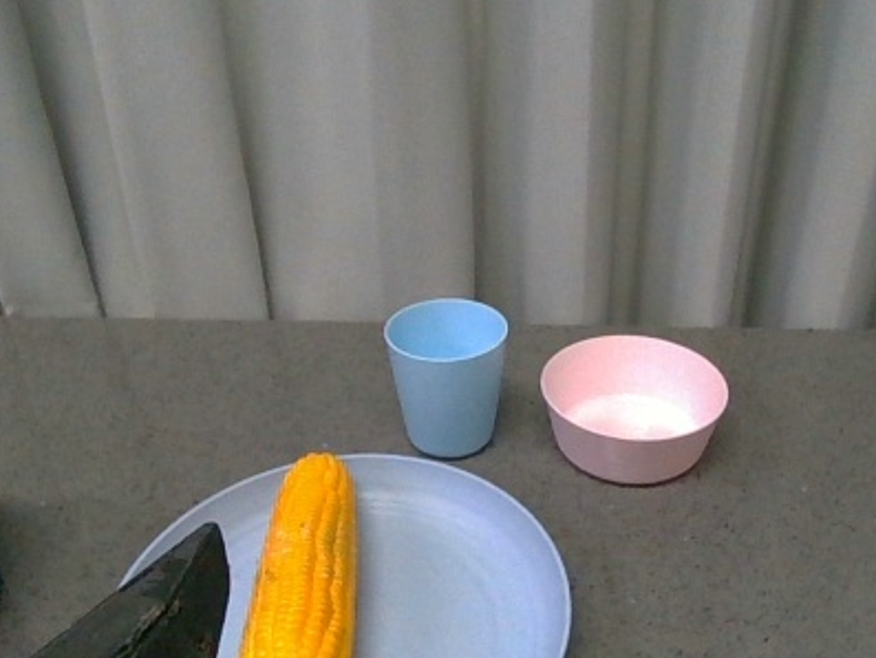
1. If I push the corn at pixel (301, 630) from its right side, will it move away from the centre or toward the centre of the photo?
away from the centre
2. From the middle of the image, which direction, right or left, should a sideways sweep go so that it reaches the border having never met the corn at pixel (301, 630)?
right
